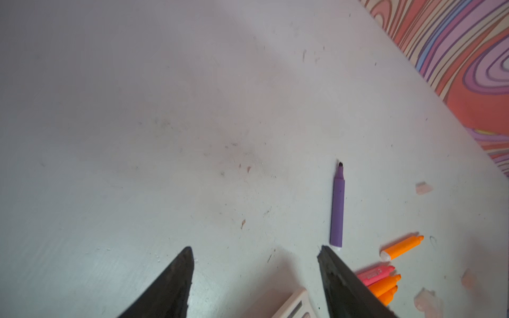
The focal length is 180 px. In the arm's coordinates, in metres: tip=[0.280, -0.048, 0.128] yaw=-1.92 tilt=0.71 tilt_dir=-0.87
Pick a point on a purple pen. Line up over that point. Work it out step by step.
Purple pen: pixel (337, 212)
Going straight down, the gripper lands at: (212, 218)
Error right in the picture ~ 0.185 m
Error up in the picture ~ -0.004 m
Picture right, in the arm's axes = (cos(yaw), sin(yaw)) = (cos(-1.92), sin(-1.92)) = (-0.342, -0.940)
Picture up, in the arm's axes = (-sin(yaw), cos(yaw)) = (0.940, -0.342)
Move = error right * picture right + error up * picture up = 0.185 * (-0.342, -0.940) + (-0.004) * (0.940, -0.342) = (-0.067, -0.173) m
New position = tip + move = (0.280, -0.048) + (-0.067, -0.173) = (0.213, -0.221) m
Length of the move = sqrt((-0.067)**2 + (-0.173)**2) = 0.186 m
Lined up to begin with (within 0.02 m)? 0.186 >= 0.02, so no
